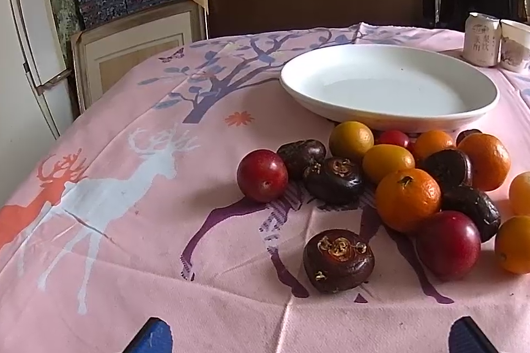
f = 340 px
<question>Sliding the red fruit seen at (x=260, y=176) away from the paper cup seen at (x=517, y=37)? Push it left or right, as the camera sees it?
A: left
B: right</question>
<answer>A: left</answer>
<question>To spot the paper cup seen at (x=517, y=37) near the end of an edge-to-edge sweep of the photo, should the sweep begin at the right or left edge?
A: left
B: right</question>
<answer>A: left</answer>
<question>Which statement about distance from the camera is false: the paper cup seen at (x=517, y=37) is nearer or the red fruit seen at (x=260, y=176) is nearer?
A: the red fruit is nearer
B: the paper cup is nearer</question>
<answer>B: the paper cup is nearer</answer>
